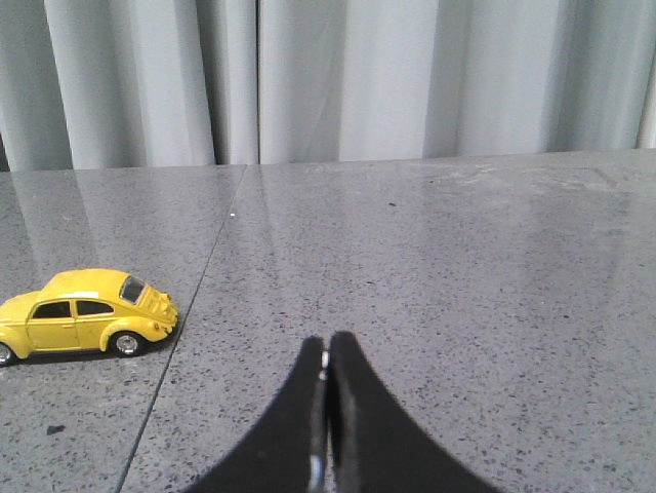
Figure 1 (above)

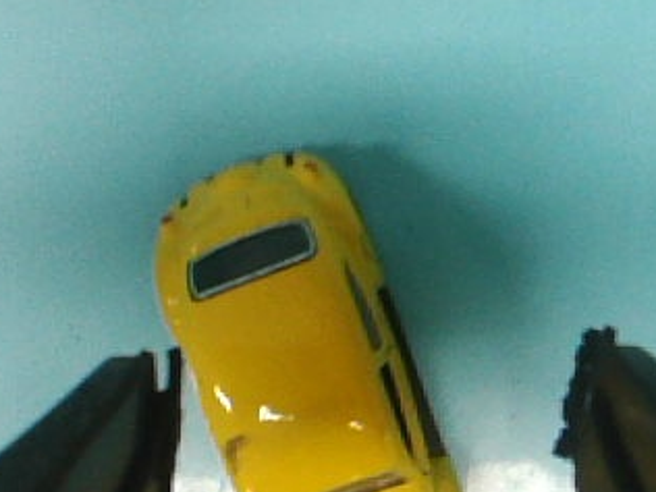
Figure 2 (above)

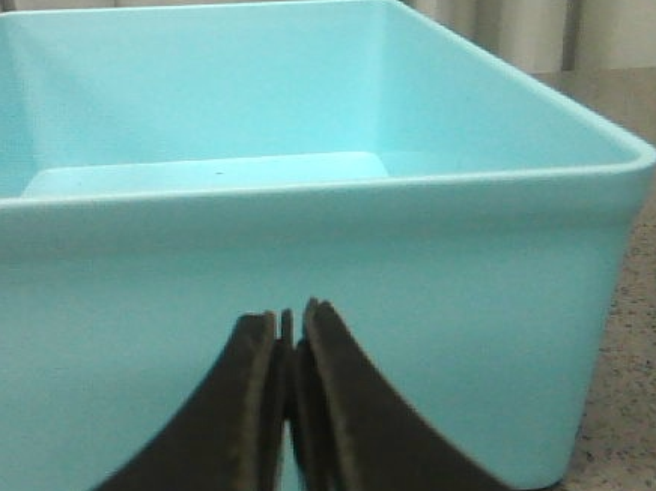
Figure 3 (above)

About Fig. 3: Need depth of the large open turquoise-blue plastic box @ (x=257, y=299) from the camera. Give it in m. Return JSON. {"result_m": 0.175}
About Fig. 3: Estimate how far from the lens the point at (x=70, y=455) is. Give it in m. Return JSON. {"result_m": 0.192}
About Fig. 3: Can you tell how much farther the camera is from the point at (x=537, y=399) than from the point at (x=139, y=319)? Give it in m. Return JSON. {"result_m": 0.030}
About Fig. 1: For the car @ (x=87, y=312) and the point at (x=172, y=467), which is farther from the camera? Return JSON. {"result": "car @ (x=87, y=312)"}
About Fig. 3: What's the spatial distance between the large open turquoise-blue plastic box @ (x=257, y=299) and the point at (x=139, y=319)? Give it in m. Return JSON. {"result_m": 0.028}
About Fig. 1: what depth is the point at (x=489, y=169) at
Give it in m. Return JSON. {"result_m": 0.631}
